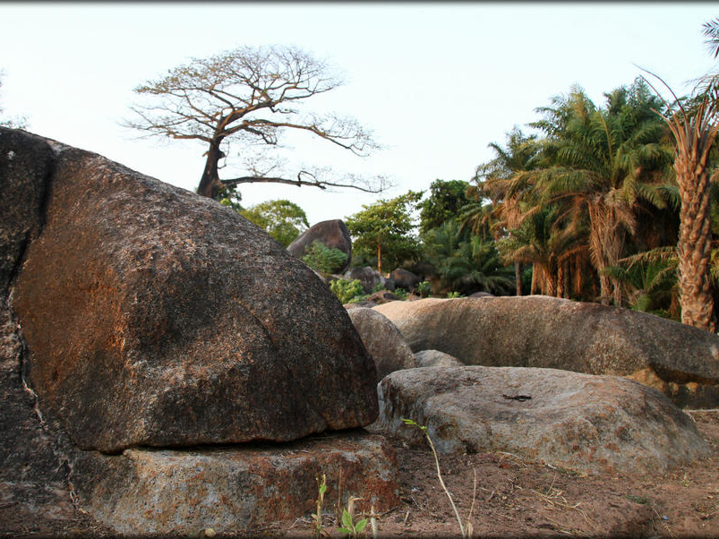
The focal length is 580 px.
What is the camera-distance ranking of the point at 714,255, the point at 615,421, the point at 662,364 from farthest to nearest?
the point at 714,255, the point at 662,364, the point at 615,421

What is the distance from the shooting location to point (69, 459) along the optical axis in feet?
8.11

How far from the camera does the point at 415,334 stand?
24.4 ft

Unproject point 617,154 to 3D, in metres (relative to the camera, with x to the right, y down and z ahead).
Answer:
(9.88, -4.41, 22.50)

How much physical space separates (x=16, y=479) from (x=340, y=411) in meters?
1.41

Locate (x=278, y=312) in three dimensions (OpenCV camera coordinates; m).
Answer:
(-0.40, 0.21, 2.85)

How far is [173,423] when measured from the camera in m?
2.39

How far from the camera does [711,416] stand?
5.19m

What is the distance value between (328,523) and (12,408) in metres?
1.47

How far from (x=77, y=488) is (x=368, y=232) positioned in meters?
35.4

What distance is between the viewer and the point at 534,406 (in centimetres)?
402

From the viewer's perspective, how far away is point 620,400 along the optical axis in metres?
3.81

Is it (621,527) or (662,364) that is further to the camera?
(662,364)

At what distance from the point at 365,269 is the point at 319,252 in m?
9.98

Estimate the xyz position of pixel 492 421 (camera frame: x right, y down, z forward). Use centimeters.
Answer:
(86, 98, 380)

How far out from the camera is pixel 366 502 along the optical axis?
102 inches

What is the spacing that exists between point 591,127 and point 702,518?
78.2ft

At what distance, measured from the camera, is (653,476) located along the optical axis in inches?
135

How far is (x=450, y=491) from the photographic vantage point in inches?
116

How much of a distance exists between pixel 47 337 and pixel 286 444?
1.22 meters

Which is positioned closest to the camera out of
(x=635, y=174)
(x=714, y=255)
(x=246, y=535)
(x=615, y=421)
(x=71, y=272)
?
(x=246, y=535)

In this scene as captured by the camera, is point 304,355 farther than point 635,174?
No

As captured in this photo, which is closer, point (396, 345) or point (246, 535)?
point (246, 535)
